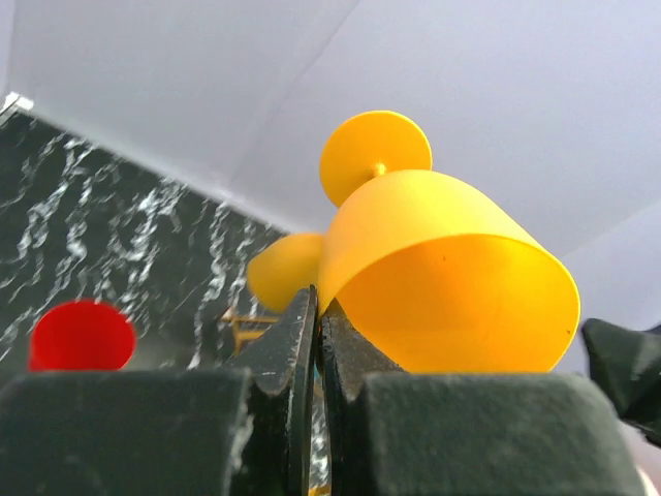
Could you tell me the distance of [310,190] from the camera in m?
0.859

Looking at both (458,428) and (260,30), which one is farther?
(260,30)

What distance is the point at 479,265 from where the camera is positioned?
17.2cm

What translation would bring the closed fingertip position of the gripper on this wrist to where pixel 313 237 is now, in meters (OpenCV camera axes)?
(-0.009, -0.035, 0.333)

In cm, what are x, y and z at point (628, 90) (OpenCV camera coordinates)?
(55.1, -28.8, 72.0)

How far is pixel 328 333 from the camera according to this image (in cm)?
10.3

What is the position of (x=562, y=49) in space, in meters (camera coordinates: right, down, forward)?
(0.402, -0.338, 0.671)

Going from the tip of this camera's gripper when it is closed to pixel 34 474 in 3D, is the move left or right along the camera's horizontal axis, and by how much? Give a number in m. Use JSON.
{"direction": "left", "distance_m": 0.019}

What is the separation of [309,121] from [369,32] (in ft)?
0.596

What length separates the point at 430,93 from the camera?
721 millimetres

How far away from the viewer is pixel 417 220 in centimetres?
11.9

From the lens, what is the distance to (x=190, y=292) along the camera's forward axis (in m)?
0.657

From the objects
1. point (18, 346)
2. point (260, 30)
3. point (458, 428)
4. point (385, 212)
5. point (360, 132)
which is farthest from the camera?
point (260, 30)

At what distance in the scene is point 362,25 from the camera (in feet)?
2.094

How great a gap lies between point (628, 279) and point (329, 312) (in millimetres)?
993

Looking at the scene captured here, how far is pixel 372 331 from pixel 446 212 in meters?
0.071

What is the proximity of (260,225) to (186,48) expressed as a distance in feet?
1.173

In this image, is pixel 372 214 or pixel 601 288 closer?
pixel 372 214

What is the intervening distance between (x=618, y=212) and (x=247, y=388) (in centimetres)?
112.2

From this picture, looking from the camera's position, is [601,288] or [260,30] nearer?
[260,30]

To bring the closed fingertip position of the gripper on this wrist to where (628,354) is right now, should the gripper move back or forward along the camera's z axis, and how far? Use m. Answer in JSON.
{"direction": "forward", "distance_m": 0.122}

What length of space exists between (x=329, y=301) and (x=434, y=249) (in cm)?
8.3

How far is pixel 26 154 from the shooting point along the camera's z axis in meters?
0.629

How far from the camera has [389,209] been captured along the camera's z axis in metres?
0.131

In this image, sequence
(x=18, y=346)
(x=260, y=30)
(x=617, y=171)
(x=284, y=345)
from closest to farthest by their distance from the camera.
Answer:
(x=284, y=345)
(x=18, y=346)
(x=260, y=30)
(x=617, y=171)

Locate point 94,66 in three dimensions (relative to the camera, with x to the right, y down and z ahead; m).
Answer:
(-0.375, -0.302, 0.657)

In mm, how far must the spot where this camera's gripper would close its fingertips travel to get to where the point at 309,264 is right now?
315
